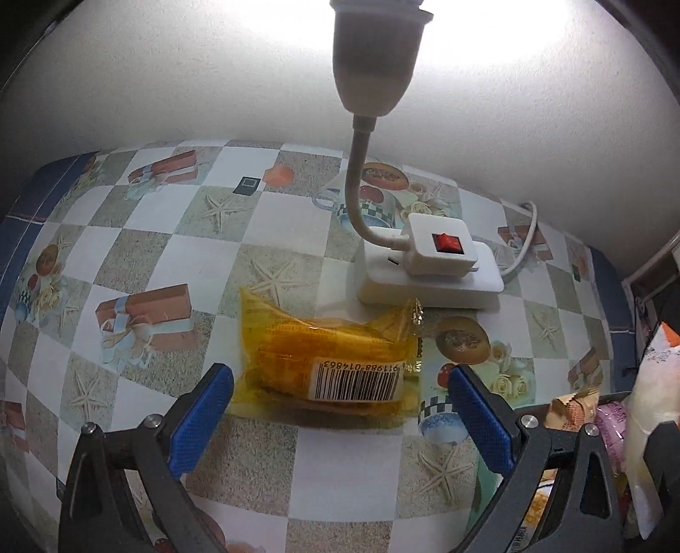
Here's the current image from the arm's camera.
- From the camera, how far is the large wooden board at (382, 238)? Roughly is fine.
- I can't spot any large wooden board.
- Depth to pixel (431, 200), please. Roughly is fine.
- 239mm
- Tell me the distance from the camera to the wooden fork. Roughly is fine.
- I can't answer that: there isn't a wooden fork in the photo.
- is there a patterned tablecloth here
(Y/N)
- Y
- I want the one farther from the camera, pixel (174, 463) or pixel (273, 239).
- pixel (273, 239)
